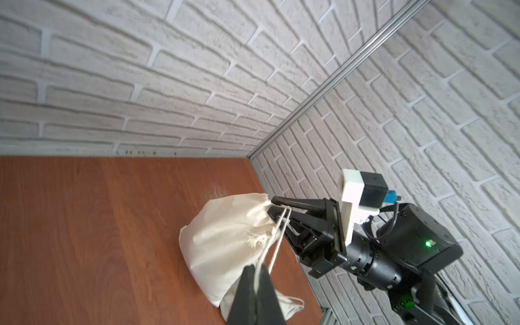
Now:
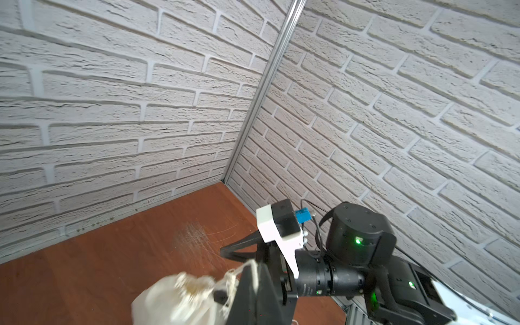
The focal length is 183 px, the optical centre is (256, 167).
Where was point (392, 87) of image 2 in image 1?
[449, 140]
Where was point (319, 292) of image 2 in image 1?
moved
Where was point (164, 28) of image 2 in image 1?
[287, 2]
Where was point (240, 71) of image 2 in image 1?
[316, 66]
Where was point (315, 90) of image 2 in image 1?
[374, 112]
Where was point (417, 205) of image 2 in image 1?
hidden
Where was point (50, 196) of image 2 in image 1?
[125, 113]
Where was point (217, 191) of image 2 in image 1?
[242, 165]
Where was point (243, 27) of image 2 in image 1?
[342, 27]
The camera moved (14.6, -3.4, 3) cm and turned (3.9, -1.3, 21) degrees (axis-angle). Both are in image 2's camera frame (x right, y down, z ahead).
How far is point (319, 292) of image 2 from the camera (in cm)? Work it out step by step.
Same point in image 1: it moved, so can't triangulate
Estimated depth ≈ 25.1 cm
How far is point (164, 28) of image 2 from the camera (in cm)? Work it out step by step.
Same point in image 1: (287, 2)
Lens distortion: small, but non-square pixels can throw off triangulation
Estimated depth ≈ 37.3 cm
